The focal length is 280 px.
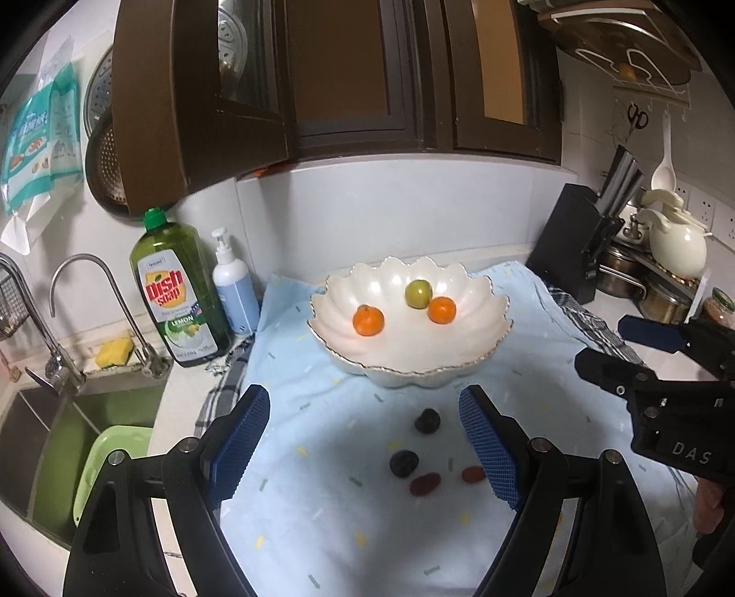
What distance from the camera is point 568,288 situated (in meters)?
0.464

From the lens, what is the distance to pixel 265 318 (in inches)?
17.97

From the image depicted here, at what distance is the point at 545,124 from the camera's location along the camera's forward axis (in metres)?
0.486

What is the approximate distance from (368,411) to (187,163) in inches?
11.97

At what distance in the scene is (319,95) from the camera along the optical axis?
1.486ft

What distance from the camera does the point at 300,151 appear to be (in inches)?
19.34

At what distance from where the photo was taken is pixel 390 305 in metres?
0.488

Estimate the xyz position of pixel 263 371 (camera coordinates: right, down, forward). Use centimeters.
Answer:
(-14.5, 8.6, 38.3)

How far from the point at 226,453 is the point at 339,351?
0.309 meters

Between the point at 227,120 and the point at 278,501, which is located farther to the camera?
the point at 278,501

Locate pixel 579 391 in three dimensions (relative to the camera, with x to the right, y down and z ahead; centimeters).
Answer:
(29.6, 11.0, 29.2)

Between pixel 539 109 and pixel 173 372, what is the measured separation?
0.978m

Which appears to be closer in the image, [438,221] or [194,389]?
[194,389]

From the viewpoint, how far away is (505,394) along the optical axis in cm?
31.5

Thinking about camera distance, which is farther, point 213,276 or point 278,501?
point 213,276

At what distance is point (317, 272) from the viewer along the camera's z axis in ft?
1.652

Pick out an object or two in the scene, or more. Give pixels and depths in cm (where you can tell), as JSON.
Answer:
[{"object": "tap", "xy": [116, 292]}, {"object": "green dish soap bottle", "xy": [181, 294], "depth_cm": 33.7}, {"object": "green tub", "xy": [116, 440]}, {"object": "black knife block", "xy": [574, 243], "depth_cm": 41.9}, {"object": "green fruit", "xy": [418, 294], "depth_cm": 45.6}, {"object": "white pump bottle", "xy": [234, 284], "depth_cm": 39.5}]
